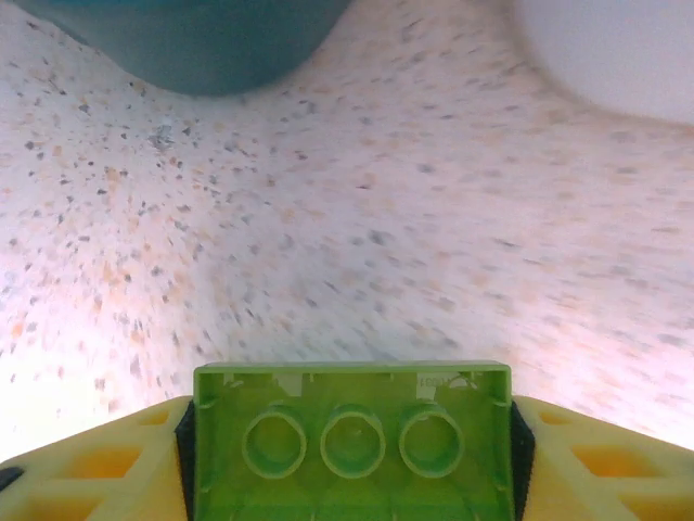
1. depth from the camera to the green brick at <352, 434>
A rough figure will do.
Somewhere near 8 cm.
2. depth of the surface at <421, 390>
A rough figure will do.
Somewhere near 8 cm.
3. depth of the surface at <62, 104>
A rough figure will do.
Somewhere near 13 cm.
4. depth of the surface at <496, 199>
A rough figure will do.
Somewhere near 13 cm.
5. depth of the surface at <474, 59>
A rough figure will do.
Somewhere near 13 cm.
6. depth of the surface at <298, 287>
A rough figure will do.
Somewhere near 13 cm.
